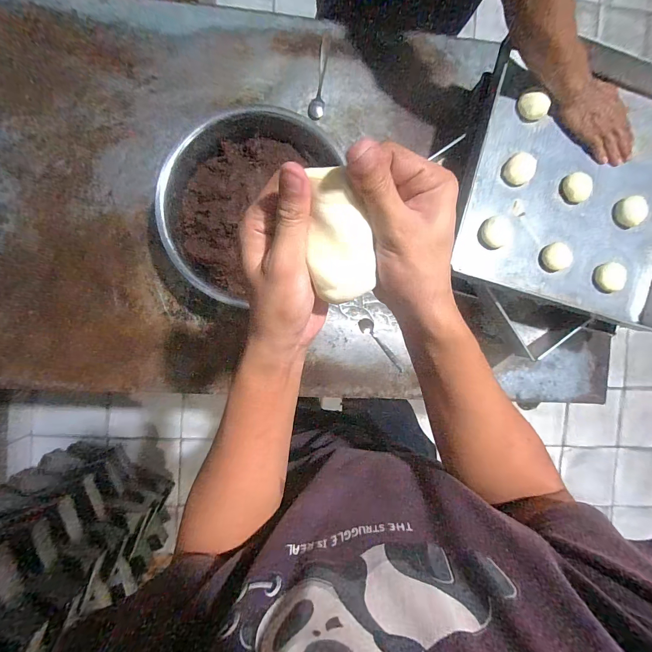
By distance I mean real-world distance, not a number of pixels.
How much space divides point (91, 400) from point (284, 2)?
1.91m

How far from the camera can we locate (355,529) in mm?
281

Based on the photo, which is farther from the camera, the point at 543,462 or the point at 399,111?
the point at 399,111

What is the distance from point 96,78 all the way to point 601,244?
104.1 cm

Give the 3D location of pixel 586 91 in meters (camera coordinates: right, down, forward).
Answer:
(0.473, -0.425, 0.597)

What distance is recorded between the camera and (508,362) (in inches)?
29.66

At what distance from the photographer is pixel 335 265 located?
0.23 metres

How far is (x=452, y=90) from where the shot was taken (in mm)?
726

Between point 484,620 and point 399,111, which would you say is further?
point 399,111

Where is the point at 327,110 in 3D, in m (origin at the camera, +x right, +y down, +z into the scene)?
(0.002, -0.467, 0.714)

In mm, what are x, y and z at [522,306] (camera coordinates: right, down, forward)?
(394, -40, 658)

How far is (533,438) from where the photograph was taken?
1.025 ft

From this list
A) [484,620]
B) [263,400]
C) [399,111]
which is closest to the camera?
[484,620]

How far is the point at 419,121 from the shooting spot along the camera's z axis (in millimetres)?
732

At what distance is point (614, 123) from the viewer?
0.62 meters

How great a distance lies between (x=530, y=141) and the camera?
631mm

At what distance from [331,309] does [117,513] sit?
1082 mm

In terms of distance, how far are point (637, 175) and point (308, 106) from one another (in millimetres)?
675

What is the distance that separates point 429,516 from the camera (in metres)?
0.29

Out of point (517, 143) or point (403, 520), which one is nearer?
point (403, 520)

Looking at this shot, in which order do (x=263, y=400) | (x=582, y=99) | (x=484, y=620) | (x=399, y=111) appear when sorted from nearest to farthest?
(x=484, y=620), (x=263, y=400), (x=582, y=99), (x=399, y=111)

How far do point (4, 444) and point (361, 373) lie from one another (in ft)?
4.62

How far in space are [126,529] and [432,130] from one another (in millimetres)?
1474
